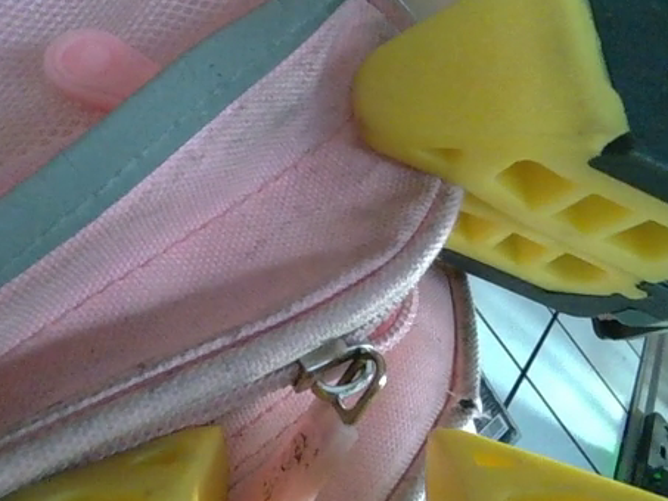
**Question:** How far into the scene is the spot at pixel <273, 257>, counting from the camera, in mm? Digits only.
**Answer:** 91

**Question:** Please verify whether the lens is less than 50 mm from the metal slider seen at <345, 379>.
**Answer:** No

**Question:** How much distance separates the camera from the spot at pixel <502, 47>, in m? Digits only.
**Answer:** 0.089

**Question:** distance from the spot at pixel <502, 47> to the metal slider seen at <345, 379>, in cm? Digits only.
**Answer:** 5.6

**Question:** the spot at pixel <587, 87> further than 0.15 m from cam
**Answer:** No

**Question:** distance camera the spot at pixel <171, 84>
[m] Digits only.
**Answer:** 0.087

